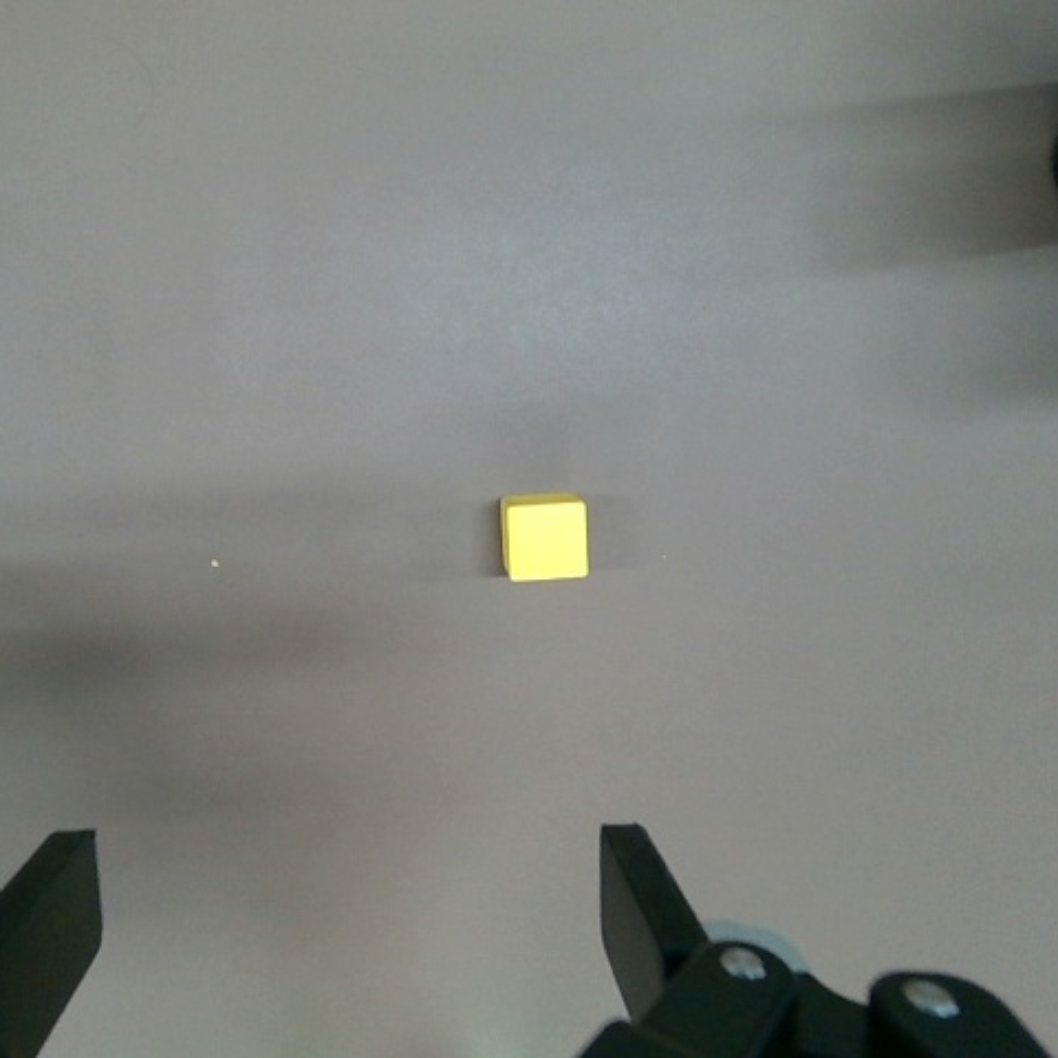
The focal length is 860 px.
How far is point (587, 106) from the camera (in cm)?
53.9
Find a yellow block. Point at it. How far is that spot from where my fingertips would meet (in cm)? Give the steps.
Where the fingertips would meet: at (350, 843), depth ≈ 16.4 cm
Yellow block: at (545, 527), depth ≈ 54.3 cm
Ahead = object depth − fingertip depth = 54.3 − 16.4 = 37.9 cm
Right of the fingertips ≈ 9.9 cm
Down from the fingertips ≈ -6.3 cm
Distance = √(ahead² + right² + down²) = √(37.9² + 9.9² + (-6.3)²) = 39.7 cm
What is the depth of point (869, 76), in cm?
53.2
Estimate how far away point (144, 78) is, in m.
0.540
